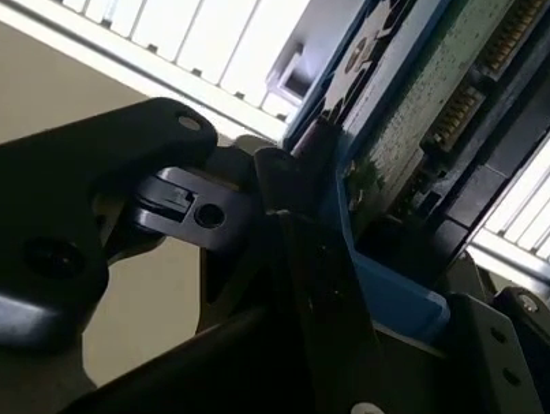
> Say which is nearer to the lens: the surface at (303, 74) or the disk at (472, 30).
The disk at (472, 30).
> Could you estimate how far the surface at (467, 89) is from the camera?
Approximately 106 millimeters.
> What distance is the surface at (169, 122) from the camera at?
Approximately 112 millimeters.
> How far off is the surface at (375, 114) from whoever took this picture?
Approximately 131 millimeters.
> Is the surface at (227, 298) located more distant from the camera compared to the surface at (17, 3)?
No.
